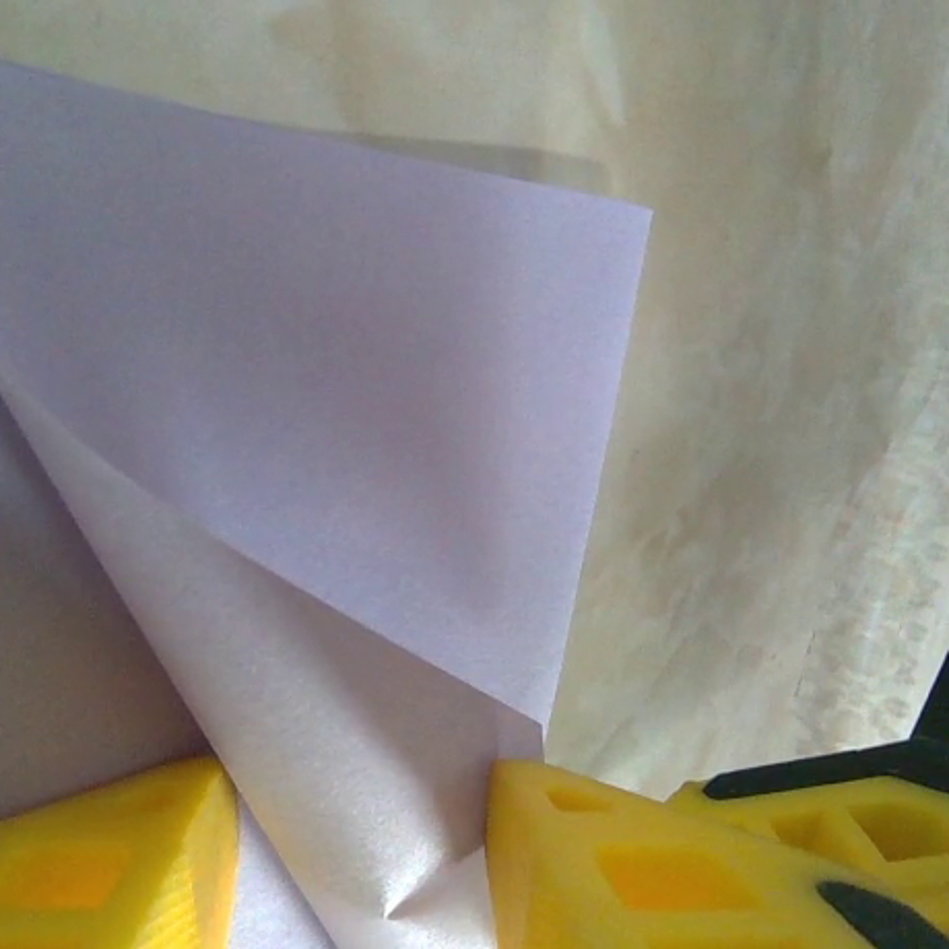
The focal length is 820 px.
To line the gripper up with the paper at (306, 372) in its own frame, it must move forty-seven millimetres up.
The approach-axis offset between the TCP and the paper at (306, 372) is twelve millimetres.
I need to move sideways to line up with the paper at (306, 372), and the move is six millimetres left.
